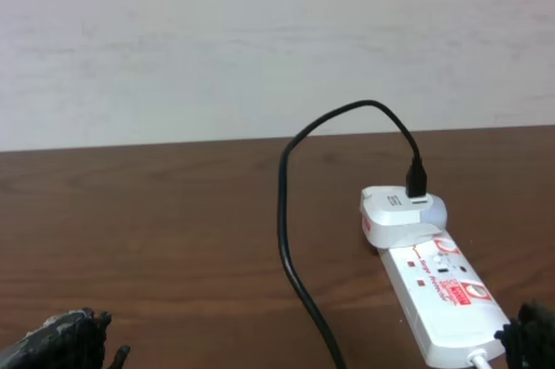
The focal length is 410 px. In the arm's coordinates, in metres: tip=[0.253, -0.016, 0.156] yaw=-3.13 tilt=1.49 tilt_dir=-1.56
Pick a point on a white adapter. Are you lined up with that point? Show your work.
White adapter: pixel (395, 213)
Where the gripper would land if lowered straight down: below the picture
Offset right in the picture ~ 0.076 m
Offset up in the picture ~ 0.224 m
Picture right, in the arm's axes = (cos(yaw), sin(yaw)) = (cos(-3.13), sin(-3.13)) = (-1.000, -0.012)
Picture up, in the arm's axes = (-sin(yaw), cos(yaw)) = (0.012, -1.000)
Move = offset right * picture right + offset up * picture up = 0.076 * (-1.000, -0.012) + 0.224 * (0.012, -1.000) = (-0.073, -0.225) m
New position = tip + move = (0.253, -0.016) + (-0.073, -0.225) = (0.180, -0.241) m
Distance to move = sqrt((-0.073)**2 + (-0.225)**2) = 0.237 m
Lined up (within 0.02 m)? 0.237 >= 0.02, so no
